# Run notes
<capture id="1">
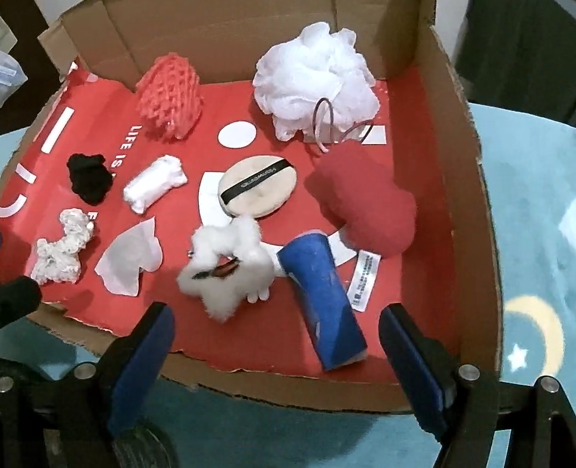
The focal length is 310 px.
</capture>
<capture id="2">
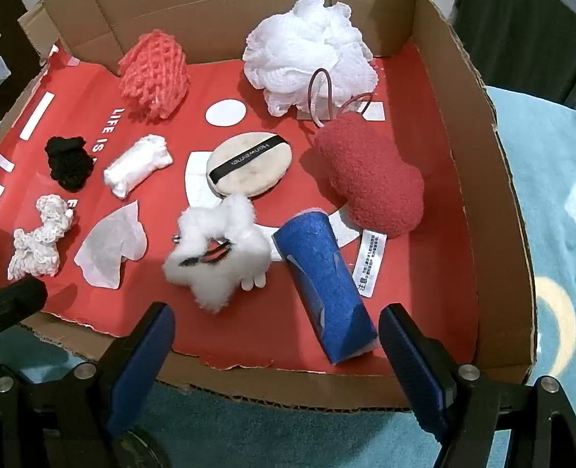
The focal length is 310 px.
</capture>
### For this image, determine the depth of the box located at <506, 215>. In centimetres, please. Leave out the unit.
9.7

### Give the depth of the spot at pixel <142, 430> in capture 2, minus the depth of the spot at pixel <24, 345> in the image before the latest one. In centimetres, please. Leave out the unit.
-5.0

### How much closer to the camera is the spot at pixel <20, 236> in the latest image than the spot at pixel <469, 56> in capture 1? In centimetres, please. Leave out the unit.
70.1

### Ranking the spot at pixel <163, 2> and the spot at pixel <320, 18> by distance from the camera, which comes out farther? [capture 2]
spot at pixel <163, 2>

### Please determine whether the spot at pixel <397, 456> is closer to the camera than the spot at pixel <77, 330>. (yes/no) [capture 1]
Yes

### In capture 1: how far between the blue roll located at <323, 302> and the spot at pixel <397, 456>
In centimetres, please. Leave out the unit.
9.9

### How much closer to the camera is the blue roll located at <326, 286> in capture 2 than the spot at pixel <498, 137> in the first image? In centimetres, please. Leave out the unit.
7.4

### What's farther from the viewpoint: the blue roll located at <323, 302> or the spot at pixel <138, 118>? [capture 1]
spot at pixel <138, 118>

